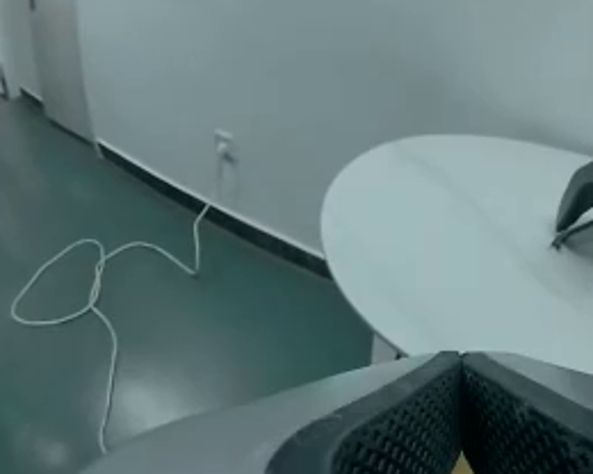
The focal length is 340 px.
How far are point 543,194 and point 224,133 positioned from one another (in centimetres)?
113.0

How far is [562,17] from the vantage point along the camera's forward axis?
17.64 inches

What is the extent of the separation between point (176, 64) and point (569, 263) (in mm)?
1451

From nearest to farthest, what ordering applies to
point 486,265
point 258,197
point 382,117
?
point 486,265 < point 382,117 < point 258,197

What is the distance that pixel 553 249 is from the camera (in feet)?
1.11

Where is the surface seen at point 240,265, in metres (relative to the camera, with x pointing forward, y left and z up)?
(1.444, 0.218, -0.111)

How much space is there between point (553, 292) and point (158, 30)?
1.57 m

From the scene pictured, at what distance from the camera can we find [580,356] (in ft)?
0.76

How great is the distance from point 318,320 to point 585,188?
40.35 inches

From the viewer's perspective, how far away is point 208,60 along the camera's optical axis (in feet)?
3.89

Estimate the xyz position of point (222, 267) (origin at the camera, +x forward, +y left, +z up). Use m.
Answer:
(1.440, 0.287, -0.119)

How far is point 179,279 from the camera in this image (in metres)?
1.41

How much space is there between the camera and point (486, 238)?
14.44 inches

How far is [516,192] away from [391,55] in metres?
0.50

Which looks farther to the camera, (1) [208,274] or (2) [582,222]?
(1) [208,274]

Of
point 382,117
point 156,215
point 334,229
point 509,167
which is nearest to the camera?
point 334,229

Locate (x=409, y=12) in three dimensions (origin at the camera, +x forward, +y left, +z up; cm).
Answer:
(66.3, -22.0, 51.5)

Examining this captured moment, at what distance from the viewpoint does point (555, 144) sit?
583 millimetres

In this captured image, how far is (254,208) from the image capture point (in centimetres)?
140.6

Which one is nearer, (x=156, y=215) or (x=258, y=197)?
(x=258, y=197)

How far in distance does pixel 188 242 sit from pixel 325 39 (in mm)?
1024

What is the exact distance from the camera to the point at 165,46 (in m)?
1.31
